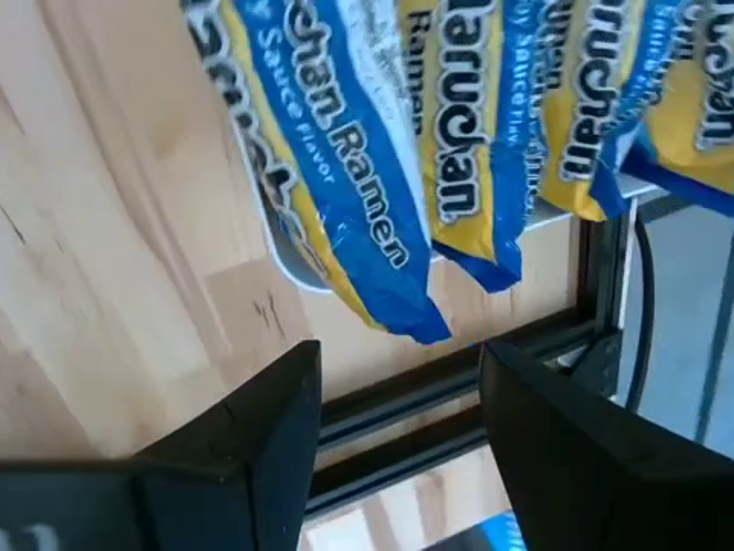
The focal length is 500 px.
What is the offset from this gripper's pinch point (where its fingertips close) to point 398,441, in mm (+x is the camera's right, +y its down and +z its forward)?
(12, 86, 204)

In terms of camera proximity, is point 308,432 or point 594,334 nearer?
point 308,432

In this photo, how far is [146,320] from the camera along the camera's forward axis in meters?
0.23

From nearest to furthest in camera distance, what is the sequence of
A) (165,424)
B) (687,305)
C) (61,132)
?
(61,132) < (165,424) < (687,305)

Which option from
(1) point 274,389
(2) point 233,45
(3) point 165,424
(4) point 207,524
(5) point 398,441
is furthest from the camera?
(5) point 398,441

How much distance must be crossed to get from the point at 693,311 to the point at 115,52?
72.84 inches

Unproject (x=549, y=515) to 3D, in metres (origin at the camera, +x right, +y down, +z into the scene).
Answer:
(0.028, 0.037, 0.076)

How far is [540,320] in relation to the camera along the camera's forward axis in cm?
32.9

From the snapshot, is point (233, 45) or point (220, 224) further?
point (220, 224)

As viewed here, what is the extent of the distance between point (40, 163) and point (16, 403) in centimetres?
11.6

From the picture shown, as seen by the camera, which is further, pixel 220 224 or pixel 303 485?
pixel 220 224

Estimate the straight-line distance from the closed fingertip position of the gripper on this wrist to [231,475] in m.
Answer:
0.06

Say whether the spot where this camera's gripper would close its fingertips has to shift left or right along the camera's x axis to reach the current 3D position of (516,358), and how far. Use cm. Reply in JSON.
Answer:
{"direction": "right", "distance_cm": 2.0}

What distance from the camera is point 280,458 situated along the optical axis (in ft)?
0.23

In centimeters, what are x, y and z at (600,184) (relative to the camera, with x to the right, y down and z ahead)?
(8.1, -3.2, 17.4)

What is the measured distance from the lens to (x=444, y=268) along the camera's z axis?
28.7 cm

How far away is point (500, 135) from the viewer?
0.497ft

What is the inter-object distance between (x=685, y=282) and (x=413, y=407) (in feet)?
5.11

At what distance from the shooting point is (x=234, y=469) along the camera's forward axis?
55mm

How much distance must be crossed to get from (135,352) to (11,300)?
56 millimetres

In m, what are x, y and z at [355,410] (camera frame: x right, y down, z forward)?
(-0.007, 0.079, 0.289)

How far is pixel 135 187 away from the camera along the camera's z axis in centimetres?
20.2

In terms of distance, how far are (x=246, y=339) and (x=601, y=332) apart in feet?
0.76

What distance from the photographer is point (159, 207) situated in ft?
0.69

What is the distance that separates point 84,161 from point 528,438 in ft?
0.62

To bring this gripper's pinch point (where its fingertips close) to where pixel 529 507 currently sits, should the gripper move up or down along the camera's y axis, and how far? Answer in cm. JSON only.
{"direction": "down", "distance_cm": 1.9}

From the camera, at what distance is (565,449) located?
0.233 ft
